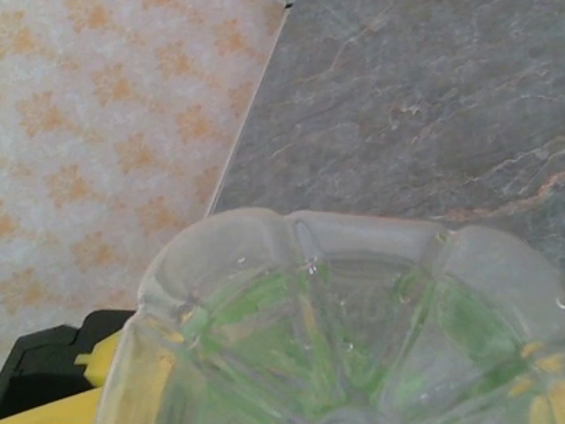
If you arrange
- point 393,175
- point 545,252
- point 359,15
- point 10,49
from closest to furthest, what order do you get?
point 545,252, point 393,175, point 359,15, point 10,49

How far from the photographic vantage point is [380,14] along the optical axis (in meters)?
0.576

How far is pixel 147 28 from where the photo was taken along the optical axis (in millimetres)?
731

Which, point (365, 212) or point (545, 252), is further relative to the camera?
point (365, 212)

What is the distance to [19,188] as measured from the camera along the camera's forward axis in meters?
0.684

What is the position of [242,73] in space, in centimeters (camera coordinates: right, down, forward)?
(-5.9, -21.2, 81.8)

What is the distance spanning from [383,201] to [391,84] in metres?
0.127

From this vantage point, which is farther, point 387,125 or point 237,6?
point 237,6

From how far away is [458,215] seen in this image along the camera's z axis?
1.356ft

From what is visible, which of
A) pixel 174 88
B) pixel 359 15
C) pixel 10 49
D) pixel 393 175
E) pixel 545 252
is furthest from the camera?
pixel 174 88

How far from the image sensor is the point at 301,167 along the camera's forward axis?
600mm

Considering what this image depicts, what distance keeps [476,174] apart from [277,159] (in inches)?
11.17

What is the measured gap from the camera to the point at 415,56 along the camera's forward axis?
512mm

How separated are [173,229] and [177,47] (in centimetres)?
25.9

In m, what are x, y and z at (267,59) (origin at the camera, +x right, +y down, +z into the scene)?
(-0.021, -0.222, 0.777)

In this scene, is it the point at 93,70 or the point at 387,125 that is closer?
the point at 387,125

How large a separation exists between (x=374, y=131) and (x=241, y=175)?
0.226 metres

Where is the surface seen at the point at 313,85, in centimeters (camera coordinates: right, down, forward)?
(3.8, -15.1, 63.5)

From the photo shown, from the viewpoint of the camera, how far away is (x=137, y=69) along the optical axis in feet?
2.408

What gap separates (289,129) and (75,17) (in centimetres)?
30.3

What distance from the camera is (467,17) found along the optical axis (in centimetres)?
47.4

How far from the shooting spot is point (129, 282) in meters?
0.779

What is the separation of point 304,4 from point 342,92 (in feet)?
0.660
